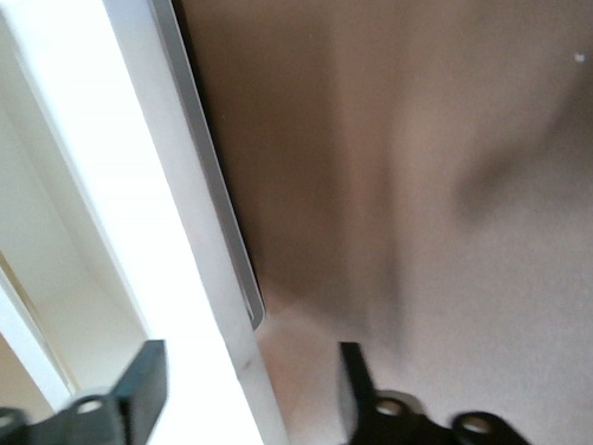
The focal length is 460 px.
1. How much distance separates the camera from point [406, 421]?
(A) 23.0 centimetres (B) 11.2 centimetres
(B)
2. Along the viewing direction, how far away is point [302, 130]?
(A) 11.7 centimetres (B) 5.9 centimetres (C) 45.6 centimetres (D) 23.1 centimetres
(D)
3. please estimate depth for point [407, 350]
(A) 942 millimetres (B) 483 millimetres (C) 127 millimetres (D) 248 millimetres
(D)
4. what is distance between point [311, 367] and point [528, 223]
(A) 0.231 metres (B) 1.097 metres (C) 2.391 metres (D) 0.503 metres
(A)
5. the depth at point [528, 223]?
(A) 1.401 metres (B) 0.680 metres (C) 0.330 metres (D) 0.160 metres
(D)
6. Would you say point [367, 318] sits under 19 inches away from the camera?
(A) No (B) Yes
(B)
